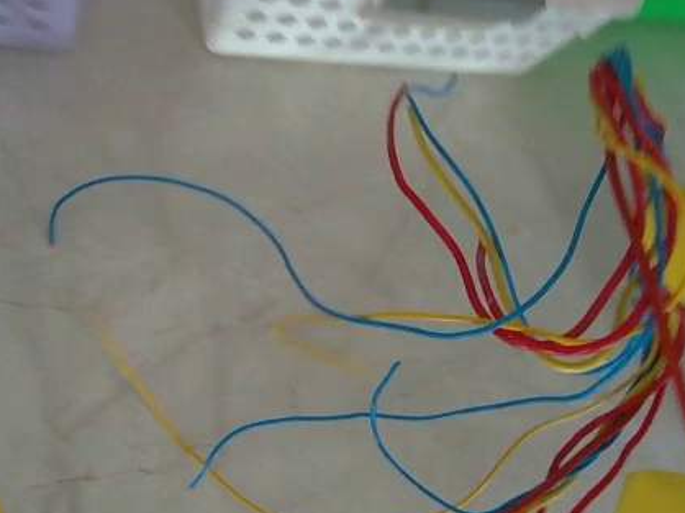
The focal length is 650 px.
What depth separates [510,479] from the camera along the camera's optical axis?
315 mm

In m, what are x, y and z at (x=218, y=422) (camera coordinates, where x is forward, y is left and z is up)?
(0.267, 0.052, -0.070)

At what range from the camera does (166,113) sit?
29.4cm

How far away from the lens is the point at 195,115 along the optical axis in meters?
0.300

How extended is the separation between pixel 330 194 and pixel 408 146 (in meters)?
0.056

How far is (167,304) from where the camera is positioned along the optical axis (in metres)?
0.271

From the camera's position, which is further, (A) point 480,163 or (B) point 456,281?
(A) point 480,163

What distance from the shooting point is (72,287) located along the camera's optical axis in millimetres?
257

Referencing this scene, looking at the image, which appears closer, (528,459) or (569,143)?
(528,459)

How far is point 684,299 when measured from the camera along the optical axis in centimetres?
23.4

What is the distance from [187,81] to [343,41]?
7.8 centimetres

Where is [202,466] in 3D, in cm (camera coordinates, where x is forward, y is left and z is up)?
(26.0, 5.8, -8.6)

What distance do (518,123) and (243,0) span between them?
0.607 feet

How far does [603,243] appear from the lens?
382 mm

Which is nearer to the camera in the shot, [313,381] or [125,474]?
[125,474]

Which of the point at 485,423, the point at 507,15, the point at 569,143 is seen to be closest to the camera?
the point at 507,15

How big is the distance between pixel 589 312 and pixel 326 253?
0.148 metres

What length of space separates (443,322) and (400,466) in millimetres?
74

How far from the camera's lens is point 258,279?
0.291 meters

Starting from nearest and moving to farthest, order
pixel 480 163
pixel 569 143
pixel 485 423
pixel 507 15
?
pixel 507 15, pixel 485 423, pixel 480 163, pixel 569 143

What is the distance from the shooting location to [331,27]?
297 mm

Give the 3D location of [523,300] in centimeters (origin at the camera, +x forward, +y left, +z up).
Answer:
(34.9, -9.6, -2.4)

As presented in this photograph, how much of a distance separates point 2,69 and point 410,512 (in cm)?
26.5
